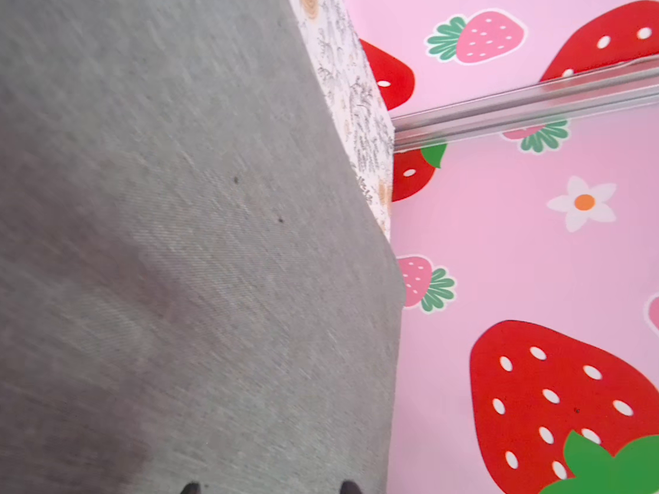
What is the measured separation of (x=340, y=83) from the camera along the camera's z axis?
0.359 m

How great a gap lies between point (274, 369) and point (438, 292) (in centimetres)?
38.0

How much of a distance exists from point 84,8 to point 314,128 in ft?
0.466

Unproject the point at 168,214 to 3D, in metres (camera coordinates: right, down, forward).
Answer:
(-0.052, -0.010, 0.121)

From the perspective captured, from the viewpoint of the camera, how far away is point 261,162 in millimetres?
172

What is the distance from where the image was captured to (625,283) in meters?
0.452

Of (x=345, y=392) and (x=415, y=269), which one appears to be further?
(x=415, y=269)

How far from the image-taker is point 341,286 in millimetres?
247

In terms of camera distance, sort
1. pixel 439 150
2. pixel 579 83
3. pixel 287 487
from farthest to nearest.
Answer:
pixel 439 150 > pixel 579 83 > pixel 287 487

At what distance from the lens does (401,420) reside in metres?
0.482

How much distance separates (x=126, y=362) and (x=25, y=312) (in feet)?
0.103

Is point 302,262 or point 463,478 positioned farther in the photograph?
point 463,478

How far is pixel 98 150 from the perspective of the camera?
0.325 ft

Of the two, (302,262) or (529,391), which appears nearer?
(302,262)

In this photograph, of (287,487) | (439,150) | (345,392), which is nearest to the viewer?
(287,487)

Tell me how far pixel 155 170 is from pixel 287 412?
4.74 inches

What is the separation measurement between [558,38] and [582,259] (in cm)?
22.3

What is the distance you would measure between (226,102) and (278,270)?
0.231ft

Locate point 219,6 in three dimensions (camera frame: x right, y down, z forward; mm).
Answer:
(-43, -86, 152)

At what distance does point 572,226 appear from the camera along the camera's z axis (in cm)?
49.0

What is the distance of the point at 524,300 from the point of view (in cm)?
48.0

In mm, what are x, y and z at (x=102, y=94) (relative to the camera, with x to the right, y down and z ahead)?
(-61, -39, 101)

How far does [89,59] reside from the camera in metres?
0.099
